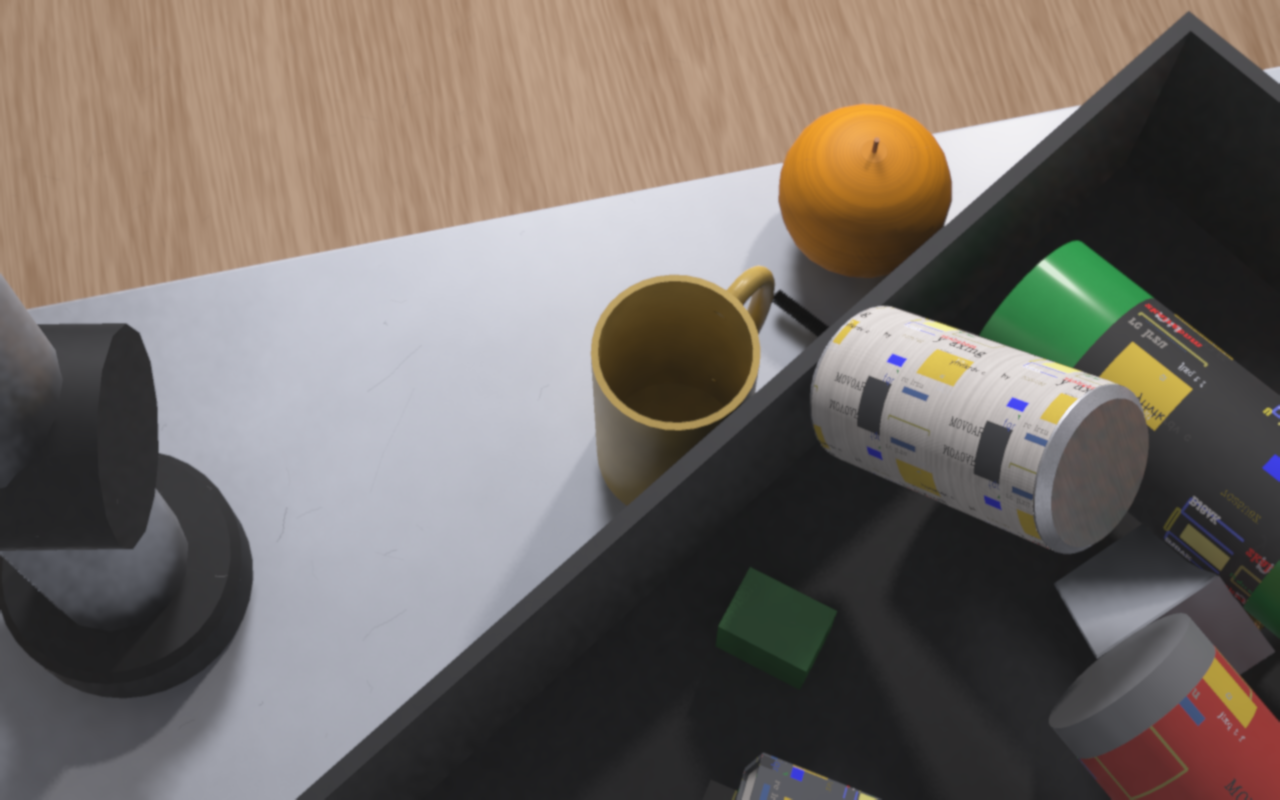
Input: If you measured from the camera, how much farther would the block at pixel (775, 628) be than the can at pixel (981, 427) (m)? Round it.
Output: Approx. 0.11 m.
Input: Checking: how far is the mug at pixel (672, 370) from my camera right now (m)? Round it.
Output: Approx. 0.85 m.
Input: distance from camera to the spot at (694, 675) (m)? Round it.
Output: Approx. 0.81 m.
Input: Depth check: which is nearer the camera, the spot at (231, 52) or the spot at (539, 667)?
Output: The spot at (539, 667).
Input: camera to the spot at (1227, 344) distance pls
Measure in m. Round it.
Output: Approx. 0.87 m.
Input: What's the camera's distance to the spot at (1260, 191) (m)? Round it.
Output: Approx. 0.84 m.
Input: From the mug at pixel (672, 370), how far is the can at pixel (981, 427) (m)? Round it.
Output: Approx. 0.21 m.
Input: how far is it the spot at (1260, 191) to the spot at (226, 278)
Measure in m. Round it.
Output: Approx. 0.49 m.
